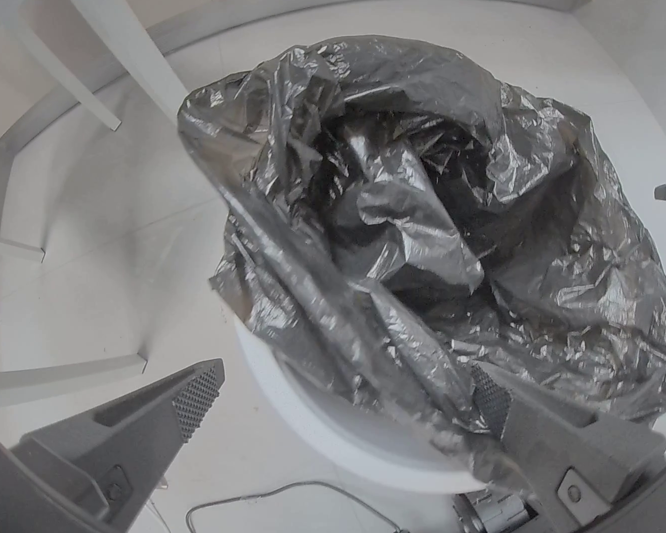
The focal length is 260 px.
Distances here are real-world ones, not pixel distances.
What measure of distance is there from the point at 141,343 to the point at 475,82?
0.500m

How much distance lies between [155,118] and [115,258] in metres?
0.293

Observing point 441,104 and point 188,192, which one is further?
point 188,192

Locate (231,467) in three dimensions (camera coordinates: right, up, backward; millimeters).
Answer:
(-150, -302, -324)

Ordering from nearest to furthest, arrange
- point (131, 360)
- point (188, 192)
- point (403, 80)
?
1. point (403, 80)
2. point (131, 360)
3. point (188, 192)

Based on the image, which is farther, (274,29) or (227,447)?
(274,29)

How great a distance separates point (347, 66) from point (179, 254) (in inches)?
15.03

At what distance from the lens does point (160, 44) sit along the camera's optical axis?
1.375 ft

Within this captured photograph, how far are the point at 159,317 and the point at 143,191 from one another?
0.733ft

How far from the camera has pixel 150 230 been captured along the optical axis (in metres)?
0.379

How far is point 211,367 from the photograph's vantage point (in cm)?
9.0

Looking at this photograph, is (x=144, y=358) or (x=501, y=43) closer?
(x=144, y=358)

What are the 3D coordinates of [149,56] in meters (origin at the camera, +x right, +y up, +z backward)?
(-0.155, 0.169, -0.145)

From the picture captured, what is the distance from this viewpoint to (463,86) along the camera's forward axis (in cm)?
9.5

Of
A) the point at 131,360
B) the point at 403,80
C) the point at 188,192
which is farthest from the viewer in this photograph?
the point at 188,192

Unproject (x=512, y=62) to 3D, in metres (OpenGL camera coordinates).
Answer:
(0.424, 0.468, -0.418)

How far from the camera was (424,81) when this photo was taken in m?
0.092

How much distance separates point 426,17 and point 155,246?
0.782m

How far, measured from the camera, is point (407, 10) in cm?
44.9

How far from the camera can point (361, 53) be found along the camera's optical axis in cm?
8.5

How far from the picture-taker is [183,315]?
358 mm

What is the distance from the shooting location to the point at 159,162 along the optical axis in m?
0.398

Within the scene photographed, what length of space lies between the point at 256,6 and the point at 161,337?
71.7 cm
